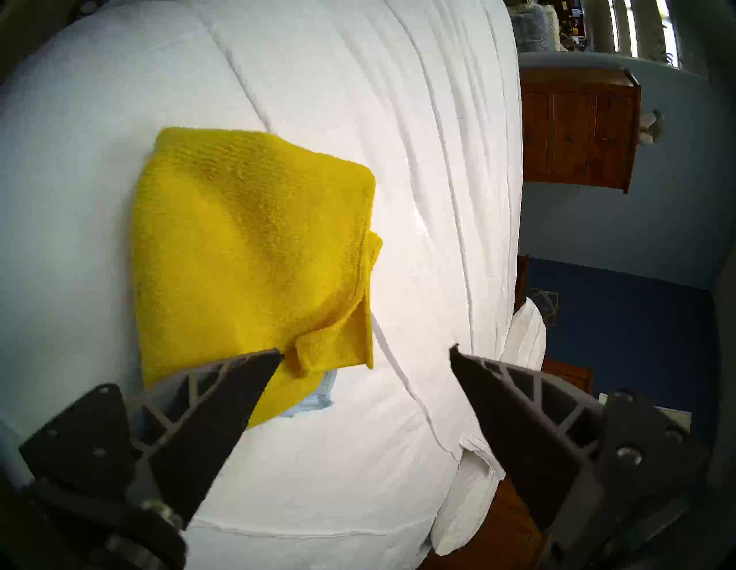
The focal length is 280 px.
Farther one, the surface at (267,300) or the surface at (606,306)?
the surface at (606,306)
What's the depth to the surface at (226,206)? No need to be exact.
approx. 0.1 meters
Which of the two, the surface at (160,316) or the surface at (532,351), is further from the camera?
the surface at (532,351)
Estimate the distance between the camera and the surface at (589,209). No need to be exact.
approx. 1.9 meters
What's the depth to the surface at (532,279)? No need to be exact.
approx. 2.3 meters
